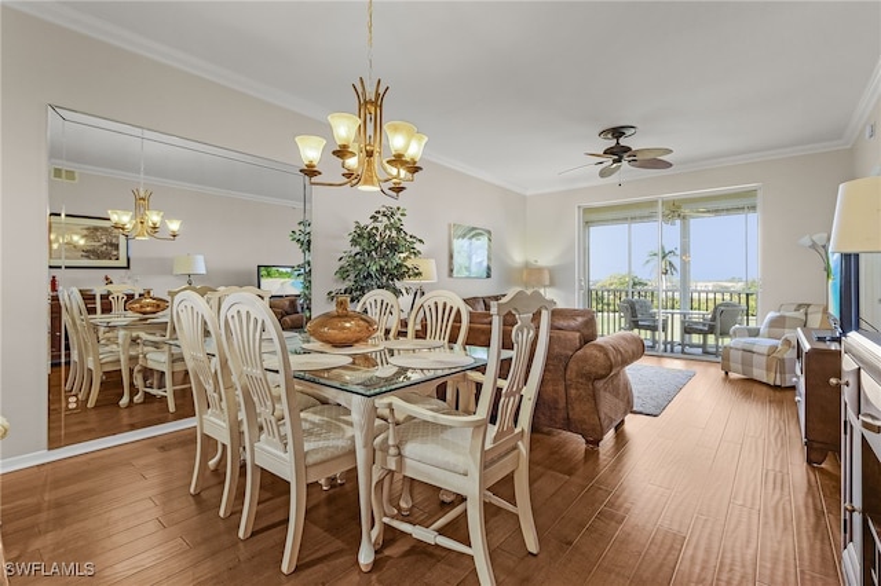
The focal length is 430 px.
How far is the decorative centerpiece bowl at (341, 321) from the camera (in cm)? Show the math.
Edge pixels: (348, 297), (310, 336)
Physical size ≈ 28.1 cm
Size in the image = √((348 − 310)² + (336 − 297)²) = 54 px
Distance from the camera = focal length × physical size ÷ size in the image = 430 × 28.1 ÷ 54 = 223.8 cm
